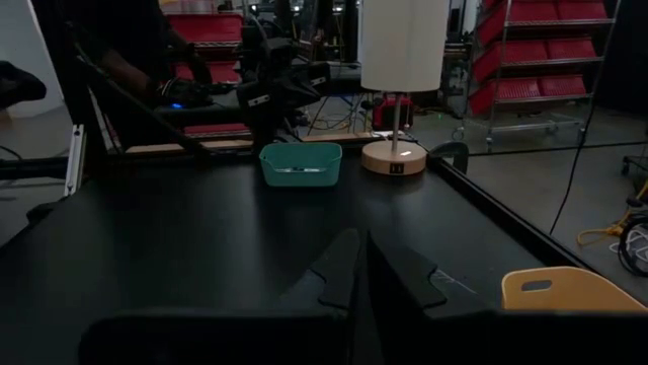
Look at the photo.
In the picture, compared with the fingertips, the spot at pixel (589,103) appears higher.
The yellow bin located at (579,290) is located 32.1 cm from the end effector's fingertips.
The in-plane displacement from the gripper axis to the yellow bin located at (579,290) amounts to 23.2 cm right and 15.0 cm down.
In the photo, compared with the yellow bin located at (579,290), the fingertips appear higher.
